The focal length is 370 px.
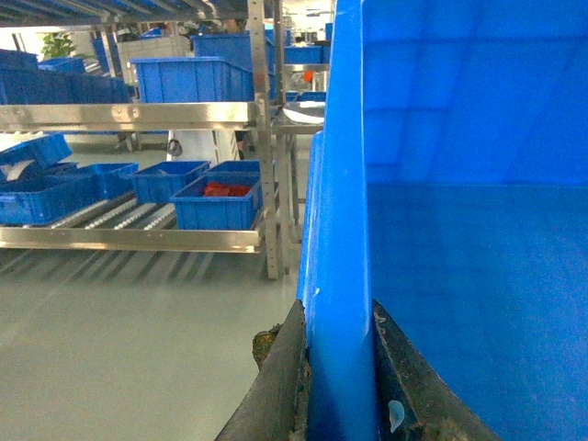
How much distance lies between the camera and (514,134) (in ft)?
0.910

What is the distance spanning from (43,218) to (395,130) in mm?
2036

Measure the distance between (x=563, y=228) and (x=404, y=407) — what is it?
0.296m

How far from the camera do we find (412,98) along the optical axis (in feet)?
0.831

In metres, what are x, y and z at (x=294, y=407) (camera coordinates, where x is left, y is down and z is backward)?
(0.002, 0.034, -0.071)

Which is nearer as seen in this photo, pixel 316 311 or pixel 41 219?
pixel 316 311

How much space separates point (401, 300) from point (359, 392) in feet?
0.656

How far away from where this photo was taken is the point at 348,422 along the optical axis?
2.96 inches

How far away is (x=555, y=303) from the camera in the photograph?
0.265m

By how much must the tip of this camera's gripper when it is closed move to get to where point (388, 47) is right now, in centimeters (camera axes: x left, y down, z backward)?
(-4.2, -13.2, -12.2)

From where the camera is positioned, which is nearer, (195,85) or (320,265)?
(320,265)

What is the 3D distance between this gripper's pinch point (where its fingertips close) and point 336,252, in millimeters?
16

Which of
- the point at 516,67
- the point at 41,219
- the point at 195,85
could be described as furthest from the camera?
the point at 41,219

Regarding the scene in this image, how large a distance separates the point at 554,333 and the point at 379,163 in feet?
0.575

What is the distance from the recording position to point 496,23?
20.8 centimetres

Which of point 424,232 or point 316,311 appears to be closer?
point 316,311

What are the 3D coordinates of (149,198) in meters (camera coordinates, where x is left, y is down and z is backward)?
(0.887, -0.175, -2.135)

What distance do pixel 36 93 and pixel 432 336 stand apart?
6.450 feet

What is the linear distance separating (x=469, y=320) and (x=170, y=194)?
2.062 meters

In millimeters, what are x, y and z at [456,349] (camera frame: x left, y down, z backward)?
(-102, 81, -249)

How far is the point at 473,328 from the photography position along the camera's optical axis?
0.843 feet

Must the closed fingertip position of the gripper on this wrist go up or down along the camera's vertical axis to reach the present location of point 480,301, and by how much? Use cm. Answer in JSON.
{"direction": "down", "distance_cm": 3.0}

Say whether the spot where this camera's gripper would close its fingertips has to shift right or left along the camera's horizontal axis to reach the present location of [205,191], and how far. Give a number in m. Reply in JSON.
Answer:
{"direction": "left", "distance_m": 0.526}

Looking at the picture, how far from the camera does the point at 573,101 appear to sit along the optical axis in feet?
0.811

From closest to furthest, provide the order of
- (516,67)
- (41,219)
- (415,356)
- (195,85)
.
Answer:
(415,356)
(516,67)
(195,85)
(41,219)

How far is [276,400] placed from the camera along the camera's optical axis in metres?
0.067

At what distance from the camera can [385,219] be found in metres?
0.308
